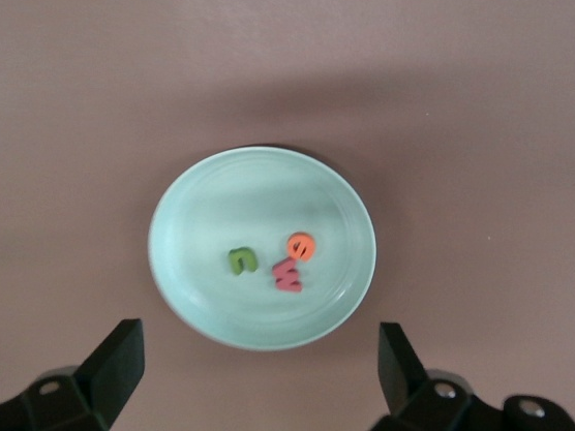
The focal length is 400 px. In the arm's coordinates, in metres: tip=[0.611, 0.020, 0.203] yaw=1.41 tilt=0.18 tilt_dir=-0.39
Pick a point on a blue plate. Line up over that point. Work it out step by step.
Blue plate: at (250, 197)
Going straight down, the gripper lands at: (285, 188)
Gap right in the picture ≈ -0.031 m
Gap up in the picture ≈ -0.009 m
Picture right, in the arm's axes = (cos(yaw), sin(yaw)) = (cos(1.41), sin(1.41)) = (0.160, 0.987)
Picture up, in the arm's axes = (-sin(yaw), cos(yaw)) = (-0.987, 0.160)
Move = gap right × picture right + gap up × picture up = -0.031 × (0.160, 0.987) + (-0.009) × (-0.987, 0.160) = (0.004, -0.032) m
Target = tip + move = (0.611, 0.020) + (0.004, -0.032) = (0.615, -0.012) m
Distance to move = √(0.004² + (-0.032)²) = 0.032 m
Already lined up (within 0.02 m)? 0.032 ≥ 0.02, so no
